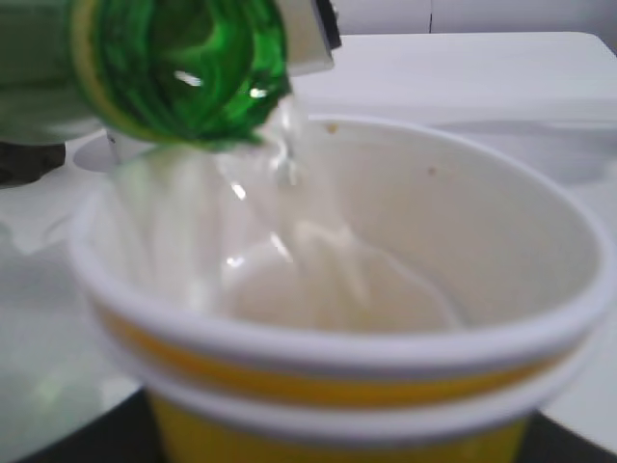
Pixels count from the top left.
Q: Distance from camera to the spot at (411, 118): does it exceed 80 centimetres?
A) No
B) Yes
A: A
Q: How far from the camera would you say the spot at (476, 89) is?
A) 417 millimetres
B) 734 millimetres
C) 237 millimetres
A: A
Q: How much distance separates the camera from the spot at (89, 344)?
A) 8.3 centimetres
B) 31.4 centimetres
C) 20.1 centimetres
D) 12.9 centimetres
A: C
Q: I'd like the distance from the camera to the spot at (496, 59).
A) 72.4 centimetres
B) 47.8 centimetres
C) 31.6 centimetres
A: B
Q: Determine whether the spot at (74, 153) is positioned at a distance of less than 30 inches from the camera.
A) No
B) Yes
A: B
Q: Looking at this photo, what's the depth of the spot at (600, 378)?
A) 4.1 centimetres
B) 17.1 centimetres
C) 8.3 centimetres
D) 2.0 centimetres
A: B
